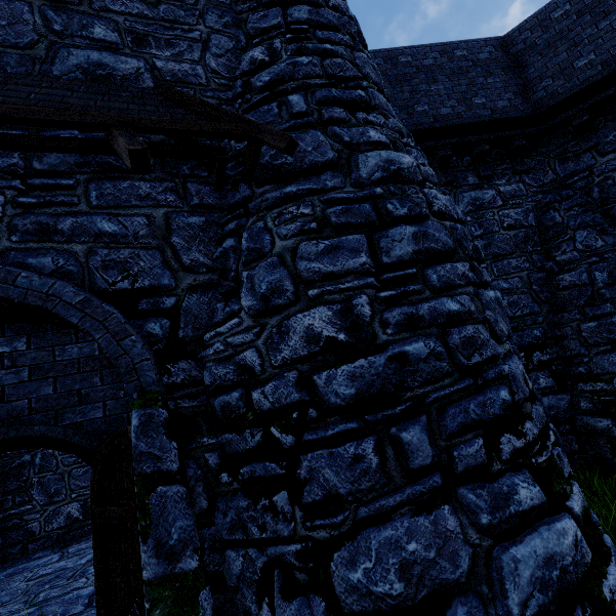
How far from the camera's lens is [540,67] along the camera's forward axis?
7.96 meters

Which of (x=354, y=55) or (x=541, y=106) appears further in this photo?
(x=541, y=106)

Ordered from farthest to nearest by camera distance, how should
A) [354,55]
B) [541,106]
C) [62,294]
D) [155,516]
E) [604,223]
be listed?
1. [541,106]
2. [604,223]
3. [354,55]
4. [62,294]
5. [155,516]

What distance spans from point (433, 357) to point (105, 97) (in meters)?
4.25

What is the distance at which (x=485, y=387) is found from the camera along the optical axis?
326 cm

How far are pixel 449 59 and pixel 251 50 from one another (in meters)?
6.24

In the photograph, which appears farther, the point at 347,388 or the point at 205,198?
the point at 205,198

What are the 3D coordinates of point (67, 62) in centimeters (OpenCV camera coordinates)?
(-287, -294, 397)

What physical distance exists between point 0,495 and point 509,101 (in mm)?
16286

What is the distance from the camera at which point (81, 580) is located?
21.2 ft

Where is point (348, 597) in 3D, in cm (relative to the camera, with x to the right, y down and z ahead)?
(32, 222, 253)

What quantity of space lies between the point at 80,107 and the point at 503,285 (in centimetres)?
804

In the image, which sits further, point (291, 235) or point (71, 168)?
point (71, 168)

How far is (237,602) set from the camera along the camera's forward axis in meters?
3.03

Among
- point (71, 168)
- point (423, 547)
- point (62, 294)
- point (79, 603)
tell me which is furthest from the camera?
point (79, 603)

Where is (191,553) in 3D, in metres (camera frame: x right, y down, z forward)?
(-1.01, 2.13, 2.88)

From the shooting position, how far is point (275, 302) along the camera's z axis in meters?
3.16

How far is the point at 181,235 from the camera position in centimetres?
382

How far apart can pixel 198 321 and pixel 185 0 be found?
4.80 m

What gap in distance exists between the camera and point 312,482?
2825mm

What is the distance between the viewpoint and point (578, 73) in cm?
747

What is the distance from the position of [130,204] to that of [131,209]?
0.06 metres

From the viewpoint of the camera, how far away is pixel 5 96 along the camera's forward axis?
301cm
